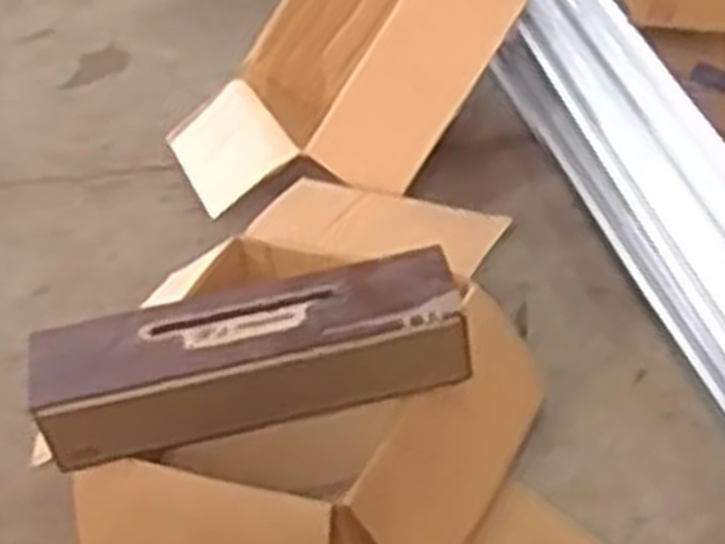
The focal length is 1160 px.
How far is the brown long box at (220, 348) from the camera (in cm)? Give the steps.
Edge pixels: (29, 409), (464, 314)
True size ≈ 39.4 cm
Size in the image = √((464 − 29)² + (409 − 314)²) = 445 px
Distance = focal length × true size / size in the image = 1160 × 39.4 / 445 = 102.7 cm
